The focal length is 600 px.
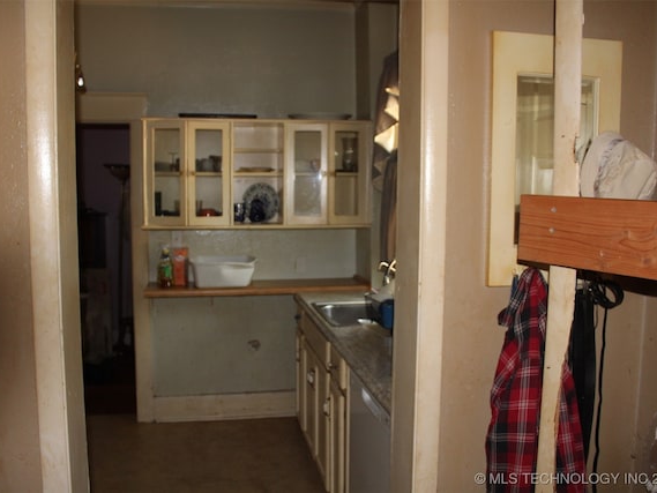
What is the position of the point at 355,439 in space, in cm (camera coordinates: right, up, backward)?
(10, -74, -231)

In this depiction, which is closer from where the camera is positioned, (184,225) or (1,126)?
(1,126)

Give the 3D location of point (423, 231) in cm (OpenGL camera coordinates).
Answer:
(21, 3, -132)

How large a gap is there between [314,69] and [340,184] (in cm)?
79

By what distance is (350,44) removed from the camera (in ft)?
13.0

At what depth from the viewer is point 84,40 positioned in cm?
372

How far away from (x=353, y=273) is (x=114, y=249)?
9.44ft

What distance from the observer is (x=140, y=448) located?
352 centimetres

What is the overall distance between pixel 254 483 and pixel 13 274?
2.24 m

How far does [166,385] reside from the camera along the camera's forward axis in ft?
13.0

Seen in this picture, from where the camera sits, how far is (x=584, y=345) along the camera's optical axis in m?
1.35

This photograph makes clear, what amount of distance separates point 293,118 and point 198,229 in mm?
930

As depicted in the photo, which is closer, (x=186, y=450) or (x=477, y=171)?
(x=477, y=171)

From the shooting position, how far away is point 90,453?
11.3ft

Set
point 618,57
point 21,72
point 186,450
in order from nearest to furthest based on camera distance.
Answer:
1. point 21,72
2. point 618,57
3. point 186,450

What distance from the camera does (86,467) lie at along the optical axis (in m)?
1.41

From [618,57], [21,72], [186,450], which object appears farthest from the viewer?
[186,450]

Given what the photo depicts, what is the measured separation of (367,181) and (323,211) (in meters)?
0.34

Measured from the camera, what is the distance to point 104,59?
375cm

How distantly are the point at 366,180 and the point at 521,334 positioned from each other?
2.58m

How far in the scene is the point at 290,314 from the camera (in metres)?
4.09

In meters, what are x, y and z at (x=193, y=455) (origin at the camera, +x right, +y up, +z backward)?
(-0.78, -1.21, -3.44)

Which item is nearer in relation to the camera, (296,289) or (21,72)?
(21,72)
